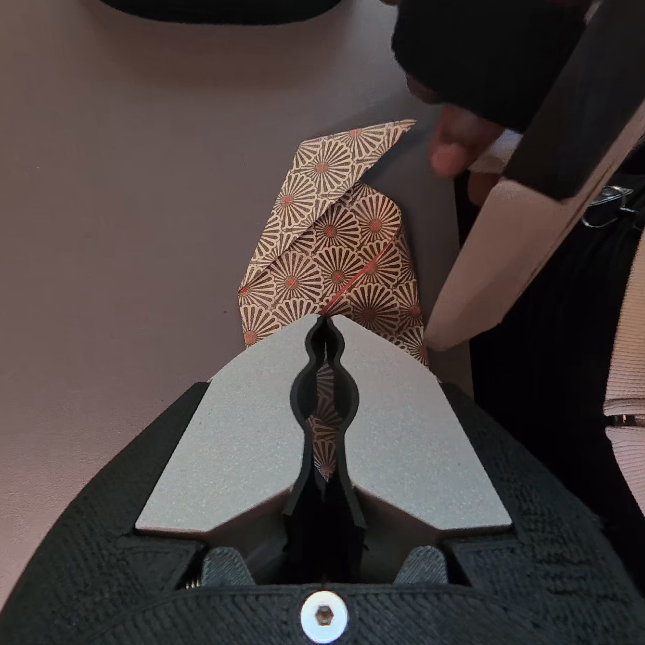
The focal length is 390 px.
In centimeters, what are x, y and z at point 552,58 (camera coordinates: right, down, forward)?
(4.6, -5.2, 8.1)

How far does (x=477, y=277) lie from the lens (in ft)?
0.326

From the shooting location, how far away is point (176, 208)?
0.152m

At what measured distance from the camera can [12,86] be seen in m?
0.155

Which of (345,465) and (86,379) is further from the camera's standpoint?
(86,379)

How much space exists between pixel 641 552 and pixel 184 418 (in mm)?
234

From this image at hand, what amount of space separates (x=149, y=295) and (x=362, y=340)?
0.272 ft

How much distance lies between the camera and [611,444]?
185mm

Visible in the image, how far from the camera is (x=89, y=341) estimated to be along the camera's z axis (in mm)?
138

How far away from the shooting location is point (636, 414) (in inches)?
6.94

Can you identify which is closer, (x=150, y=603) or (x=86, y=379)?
(x=150, y=603)

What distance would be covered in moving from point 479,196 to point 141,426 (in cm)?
14.3

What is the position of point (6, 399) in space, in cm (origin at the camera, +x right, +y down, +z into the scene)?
(-10.7, 2.7, 13.1)

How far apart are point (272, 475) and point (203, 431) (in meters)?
0.019

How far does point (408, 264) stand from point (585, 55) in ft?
0.275

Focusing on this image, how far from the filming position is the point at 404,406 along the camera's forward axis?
0.284 feet

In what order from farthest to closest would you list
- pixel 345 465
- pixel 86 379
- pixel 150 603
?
pixel 86 379, pixel 345 465, pixel 150 603

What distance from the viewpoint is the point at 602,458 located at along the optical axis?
0.619ft

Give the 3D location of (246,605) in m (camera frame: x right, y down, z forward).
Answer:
(-0.010, 0.037, 0.048)

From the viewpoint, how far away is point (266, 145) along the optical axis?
161mm

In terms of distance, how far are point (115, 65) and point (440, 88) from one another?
0.443 ft

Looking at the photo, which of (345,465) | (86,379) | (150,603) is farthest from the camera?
(86,379)
